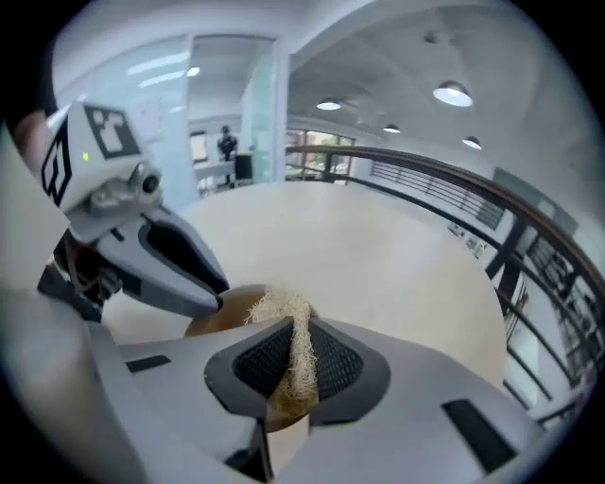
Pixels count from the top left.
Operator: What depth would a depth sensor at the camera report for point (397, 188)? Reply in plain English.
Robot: 4.783 meters from the camera.
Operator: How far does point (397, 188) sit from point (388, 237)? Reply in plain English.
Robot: Looks like 6.121 meters.
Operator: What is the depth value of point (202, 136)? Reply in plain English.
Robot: That's 2.497 meters.
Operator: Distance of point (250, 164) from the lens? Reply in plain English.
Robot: Estimated at 2.133 meters.
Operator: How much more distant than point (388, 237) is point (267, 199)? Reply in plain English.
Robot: Looks like 0.196 meters.
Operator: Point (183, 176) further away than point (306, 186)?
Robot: yes
